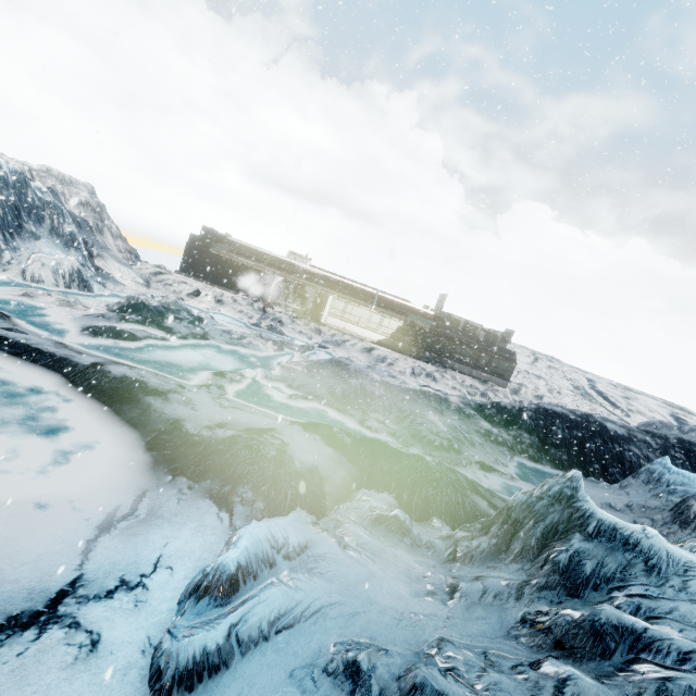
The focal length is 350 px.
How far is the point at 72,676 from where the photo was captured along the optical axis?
3684mm

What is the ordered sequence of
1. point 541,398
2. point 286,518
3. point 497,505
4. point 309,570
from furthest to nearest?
point 541,398
point 497,505
point 286,518
point 309,570

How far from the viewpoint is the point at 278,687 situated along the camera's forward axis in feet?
13.1

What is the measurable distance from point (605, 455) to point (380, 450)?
16.6m

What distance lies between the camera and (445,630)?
446 centimetres

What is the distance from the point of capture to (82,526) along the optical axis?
5680 mm

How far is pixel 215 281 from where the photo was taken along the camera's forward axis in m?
32.2

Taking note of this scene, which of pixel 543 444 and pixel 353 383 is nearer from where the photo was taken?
pixel 353 383

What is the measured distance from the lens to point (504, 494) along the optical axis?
1303cm

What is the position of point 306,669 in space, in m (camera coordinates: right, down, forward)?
(-0.50, 3.83, 4.14)

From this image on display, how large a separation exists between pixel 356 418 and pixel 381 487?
5.58m

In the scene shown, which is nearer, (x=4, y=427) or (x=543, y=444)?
(x=4, y=427)

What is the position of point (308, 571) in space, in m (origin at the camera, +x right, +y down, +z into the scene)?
(-0.62, 3.50, 5.45)

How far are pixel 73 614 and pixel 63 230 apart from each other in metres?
25.0

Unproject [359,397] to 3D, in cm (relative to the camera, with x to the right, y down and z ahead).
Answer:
(51, 222, 1561)

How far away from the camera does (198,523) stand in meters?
6.39

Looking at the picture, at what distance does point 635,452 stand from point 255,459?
902 inches

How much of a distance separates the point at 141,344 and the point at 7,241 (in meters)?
11.4

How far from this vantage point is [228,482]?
743 cm

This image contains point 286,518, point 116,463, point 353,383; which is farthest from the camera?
point 353,383

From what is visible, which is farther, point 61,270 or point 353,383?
point 61,270

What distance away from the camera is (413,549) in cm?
636

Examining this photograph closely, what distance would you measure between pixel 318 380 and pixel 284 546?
1113 centimetres
